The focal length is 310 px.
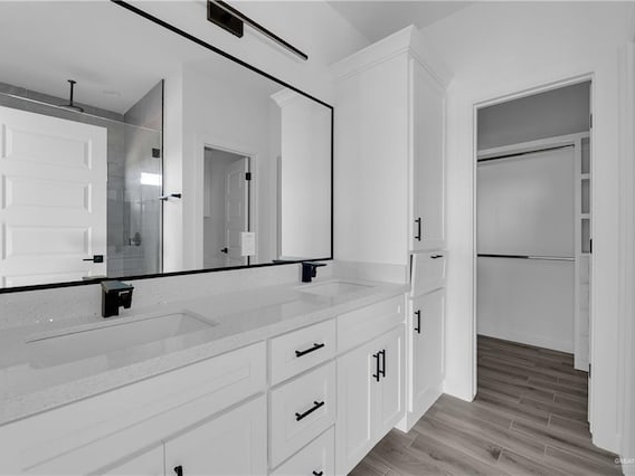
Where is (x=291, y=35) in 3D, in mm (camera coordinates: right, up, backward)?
(-159, 1239, -1915)

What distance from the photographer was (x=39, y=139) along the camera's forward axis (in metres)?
1.05

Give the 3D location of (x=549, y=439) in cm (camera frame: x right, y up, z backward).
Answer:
(135, -117, -180)

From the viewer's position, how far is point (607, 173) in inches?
68.6

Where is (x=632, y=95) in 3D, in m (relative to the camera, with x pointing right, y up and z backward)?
(1.63, 0.74, -1.61)

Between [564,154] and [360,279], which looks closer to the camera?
[360,279]

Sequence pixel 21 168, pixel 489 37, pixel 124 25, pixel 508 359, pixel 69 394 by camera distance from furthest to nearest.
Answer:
pixel 508 359, pixel 489 37, pixel 124 25, pixel 21 168, pixel 69 394

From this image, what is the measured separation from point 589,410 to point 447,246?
4.21 ft

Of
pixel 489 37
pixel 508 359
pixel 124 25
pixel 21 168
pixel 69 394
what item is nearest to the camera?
pixel 69 394

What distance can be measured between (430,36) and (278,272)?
2215mm

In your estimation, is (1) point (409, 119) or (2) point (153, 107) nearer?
(2) point (153, 107)

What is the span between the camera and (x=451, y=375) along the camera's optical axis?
2.33 m

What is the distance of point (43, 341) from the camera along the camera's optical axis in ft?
3.07

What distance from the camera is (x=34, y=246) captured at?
3.45 ft

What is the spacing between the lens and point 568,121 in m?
2.95

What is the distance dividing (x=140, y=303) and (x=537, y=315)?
3595 mm

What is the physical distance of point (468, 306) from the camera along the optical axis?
2270 mm

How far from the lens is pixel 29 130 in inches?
40.7

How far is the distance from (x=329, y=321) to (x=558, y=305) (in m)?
2.96

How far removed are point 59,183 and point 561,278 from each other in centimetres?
391

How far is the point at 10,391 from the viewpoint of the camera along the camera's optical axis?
0.61m

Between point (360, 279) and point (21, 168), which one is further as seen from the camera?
point (360, 279)

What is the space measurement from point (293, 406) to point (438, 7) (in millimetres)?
2750
